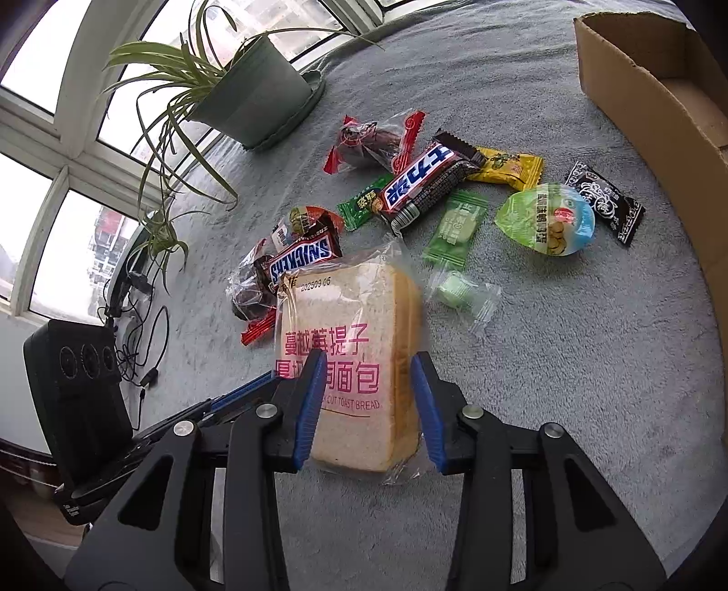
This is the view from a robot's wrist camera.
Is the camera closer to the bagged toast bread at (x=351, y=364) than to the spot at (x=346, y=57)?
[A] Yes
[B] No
[A]
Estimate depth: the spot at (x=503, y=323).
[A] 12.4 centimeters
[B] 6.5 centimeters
[A]
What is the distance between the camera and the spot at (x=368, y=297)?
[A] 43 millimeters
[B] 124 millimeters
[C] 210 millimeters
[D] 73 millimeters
[B]
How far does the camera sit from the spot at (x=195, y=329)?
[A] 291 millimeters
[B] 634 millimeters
[A]
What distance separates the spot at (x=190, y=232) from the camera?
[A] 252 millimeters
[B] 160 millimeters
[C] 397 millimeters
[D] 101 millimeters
[C]
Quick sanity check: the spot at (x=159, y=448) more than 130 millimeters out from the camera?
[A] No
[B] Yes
[A]
